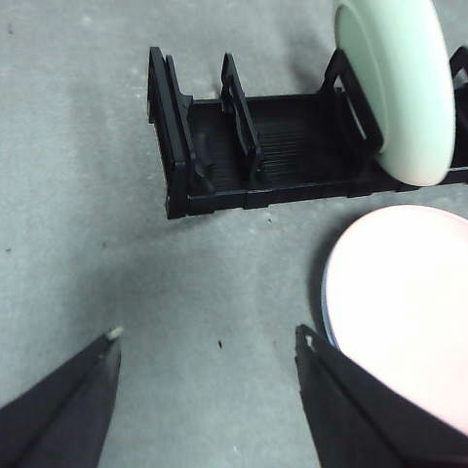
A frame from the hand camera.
Image vertical correction to aim the jaws at the green plate @ (398, 82): up
the rack @ (280, 146) L/R of the fingertips: right
the green plate @ (398, 82) left or right of hand: right
L/R of the pink plate @ (425, 311) w.r.t. gripper: right
end effector to the pink plate @ (425, 311) axial (millimeters): 223
forward reach from the fingertips to the rack @ (280, 146) (millimeters): 325
